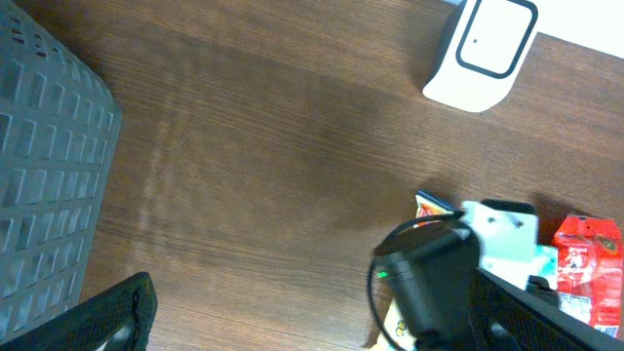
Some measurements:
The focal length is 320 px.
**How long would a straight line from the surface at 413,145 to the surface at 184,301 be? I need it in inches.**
Around 14.1 in.

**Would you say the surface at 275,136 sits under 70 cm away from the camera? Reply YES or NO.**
YES

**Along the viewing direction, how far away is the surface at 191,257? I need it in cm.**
39.6 cm from the camera.

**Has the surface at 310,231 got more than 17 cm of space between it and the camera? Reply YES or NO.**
YES

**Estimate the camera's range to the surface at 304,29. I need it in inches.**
Approximately 16.6 in.

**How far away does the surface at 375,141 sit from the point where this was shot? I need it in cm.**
42.3 cm, roughly.

